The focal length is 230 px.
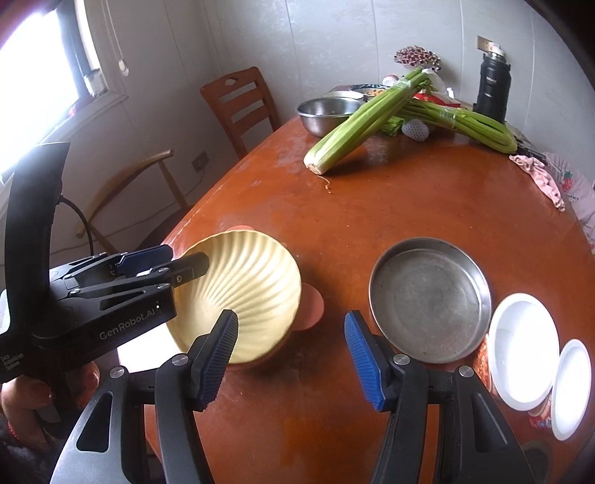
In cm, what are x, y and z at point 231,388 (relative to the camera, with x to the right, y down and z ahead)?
(-5.9, 12.7, 18.6)

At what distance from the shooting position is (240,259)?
0.256 metres

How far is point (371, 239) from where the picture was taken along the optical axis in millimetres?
268

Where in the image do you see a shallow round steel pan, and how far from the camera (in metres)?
(428, 298), 0.207 metres

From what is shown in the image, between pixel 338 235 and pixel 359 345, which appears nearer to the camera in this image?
pixel 359 345

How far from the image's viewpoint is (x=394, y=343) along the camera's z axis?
185 mm

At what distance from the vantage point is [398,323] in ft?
0.652

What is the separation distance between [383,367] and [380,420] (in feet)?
0.448

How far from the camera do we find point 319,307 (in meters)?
0.197

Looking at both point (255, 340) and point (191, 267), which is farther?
point (255, 340)

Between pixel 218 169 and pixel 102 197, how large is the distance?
0.748 meters

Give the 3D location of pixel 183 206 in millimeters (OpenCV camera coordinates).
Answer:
(-486, -217, 921)

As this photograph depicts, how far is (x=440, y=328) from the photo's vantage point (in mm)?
186

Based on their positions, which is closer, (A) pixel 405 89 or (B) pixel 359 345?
(B) pixel 359 345

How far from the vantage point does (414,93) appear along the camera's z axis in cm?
35.1

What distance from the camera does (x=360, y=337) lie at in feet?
0.296

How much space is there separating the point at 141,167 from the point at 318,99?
0.700 metres

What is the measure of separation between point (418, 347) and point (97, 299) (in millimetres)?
246
